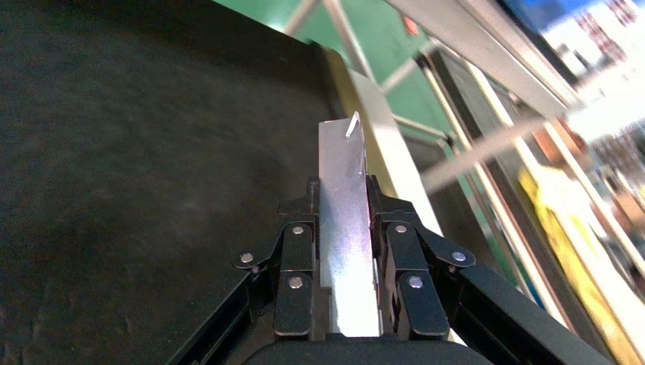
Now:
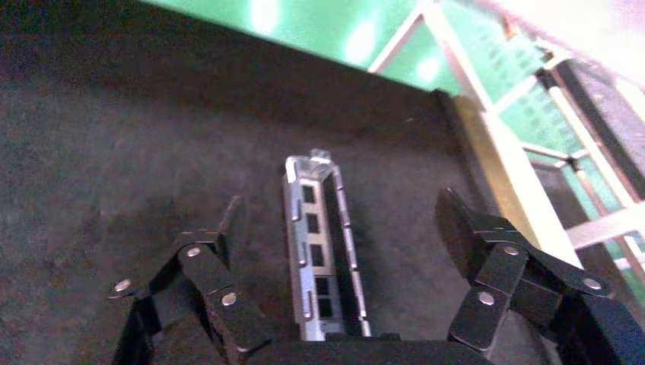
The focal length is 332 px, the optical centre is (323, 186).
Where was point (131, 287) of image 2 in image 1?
on the gripper
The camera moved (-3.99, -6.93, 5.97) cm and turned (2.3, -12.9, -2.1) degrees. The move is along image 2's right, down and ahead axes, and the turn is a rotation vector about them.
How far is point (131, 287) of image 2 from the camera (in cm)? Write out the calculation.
In image 1: it moves with the camera, so can't triangulate
Depth by eye ≈ 9.7 cm
